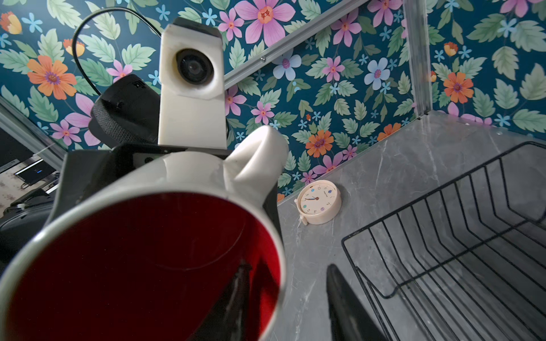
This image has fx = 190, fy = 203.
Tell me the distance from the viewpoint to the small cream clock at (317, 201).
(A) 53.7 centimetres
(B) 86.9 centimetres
A
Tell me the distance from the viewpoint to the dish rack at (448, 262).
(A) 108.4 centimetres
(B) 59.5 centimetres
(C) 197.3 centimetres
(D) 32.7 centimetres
D
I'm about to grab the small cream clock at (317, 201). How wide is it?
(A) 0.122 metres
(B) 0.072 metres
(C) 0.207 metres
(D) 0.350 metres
A
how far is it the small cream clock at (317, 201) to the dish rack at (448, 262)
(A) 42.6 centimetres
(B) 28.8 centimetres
B
